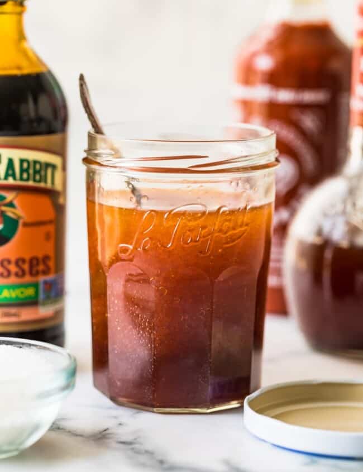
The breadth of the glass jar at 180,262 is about 76 millimetres.
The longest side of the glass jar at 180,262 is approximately 121 millimetres.
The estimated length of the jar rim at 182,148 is 82 millimetres.
